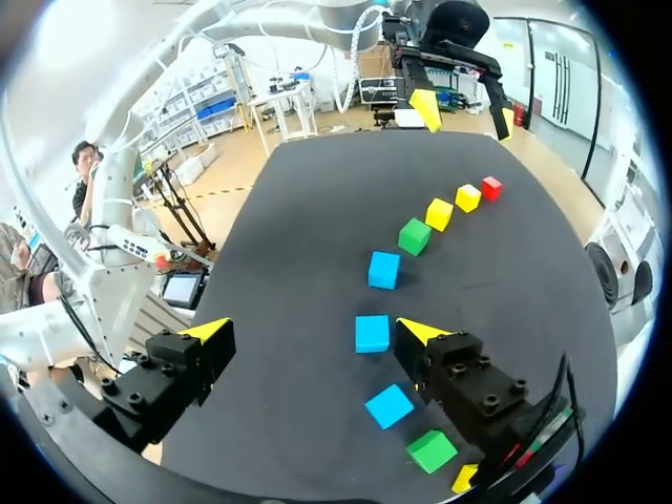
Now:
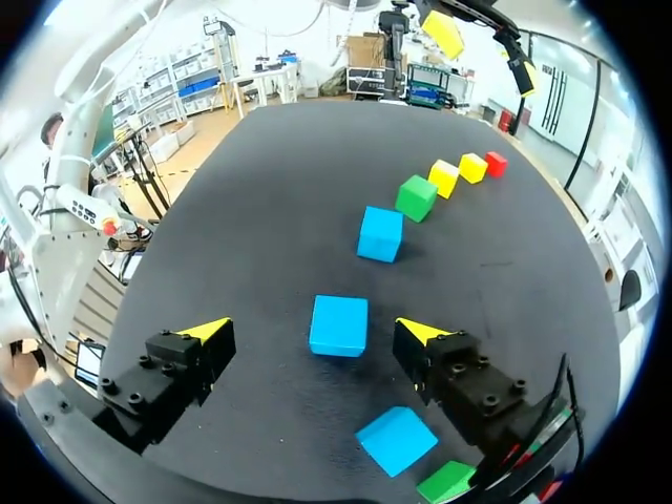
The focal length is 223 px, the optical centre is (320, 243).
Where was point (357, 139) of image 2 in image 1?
[370, 178]
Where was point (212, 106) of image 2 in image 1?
[232, 127]
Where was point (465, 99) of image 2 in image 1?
[477, 97]
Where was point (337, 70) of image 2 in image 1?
[350, 82]
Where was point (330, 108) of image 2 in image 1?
[346, 144]
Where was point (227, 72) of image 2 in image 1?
[242, 93]
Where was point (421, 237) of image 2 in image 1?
[418, 267]
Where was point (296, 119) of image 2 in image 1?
[317, 158]
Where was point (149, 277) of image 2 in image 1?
[216, 306]
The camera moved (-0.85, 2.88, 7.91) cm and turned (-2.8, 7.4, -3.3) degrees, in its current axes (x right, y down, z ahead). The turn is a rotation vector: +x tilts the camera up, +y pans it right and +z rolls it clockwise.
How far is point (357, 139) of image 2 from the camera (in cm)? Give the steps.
In image 1: (370, 178)
Lens distortion: too large to triangulate
Depth ≈ 32.0 cm
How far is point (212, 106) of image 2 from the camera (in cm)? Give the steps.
In image 1: (232, 127)
Lens distortion: too large to triangulate
Depth ≈ 333.2 cm
